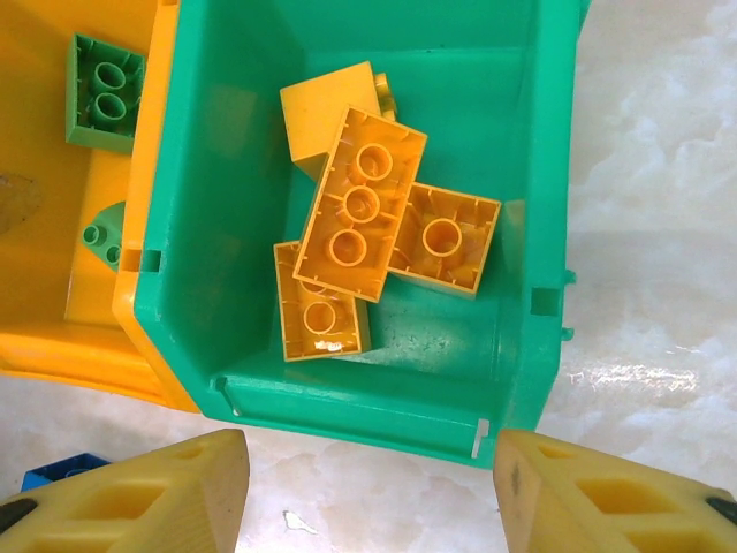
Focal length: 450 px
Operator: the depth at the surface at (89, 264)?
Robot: ~23.8 centimeters
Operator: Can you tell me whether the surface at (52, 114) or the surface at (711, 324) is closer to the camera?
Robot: The surface at (711, 324)
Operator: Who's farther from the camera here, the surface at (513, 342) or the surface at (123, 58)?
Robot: The surface at (123, 58)
